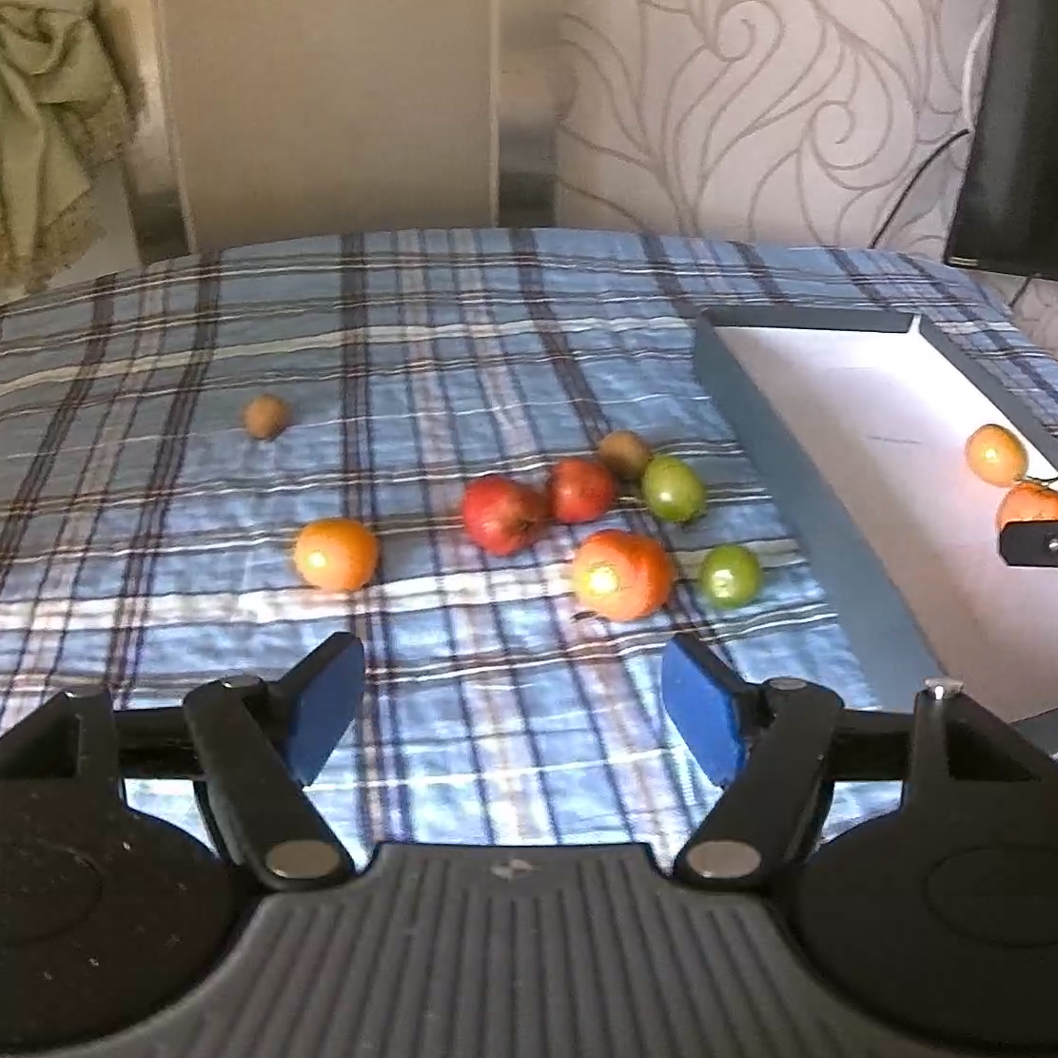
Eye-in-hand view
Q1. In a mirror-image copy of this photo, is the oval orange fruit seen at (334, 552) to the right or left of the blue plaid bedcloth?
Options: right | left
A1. left

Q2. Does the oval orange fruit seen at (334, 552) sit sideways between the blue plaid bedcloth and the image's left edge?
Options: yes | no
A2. no

